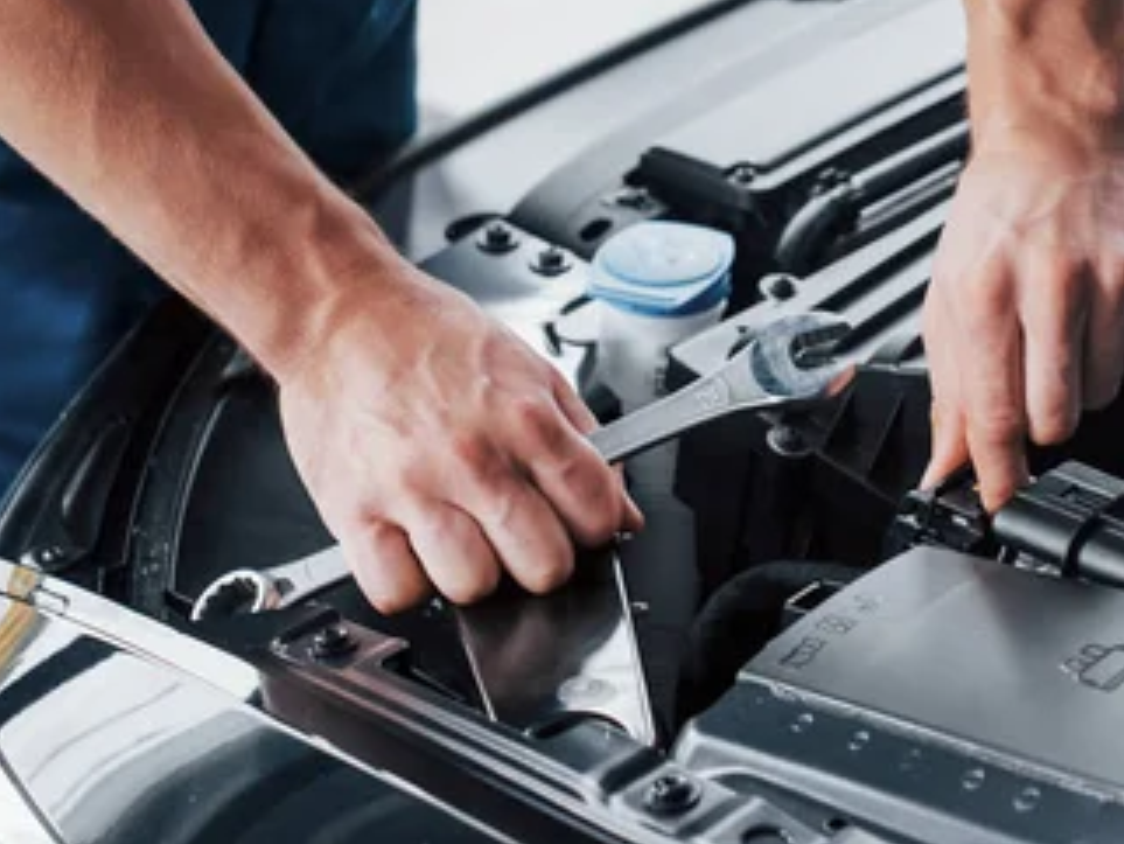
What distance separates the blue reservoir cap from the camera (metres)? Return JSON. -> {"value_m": 1.49}
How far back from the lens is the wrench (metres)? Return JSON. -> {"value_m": 1.38}
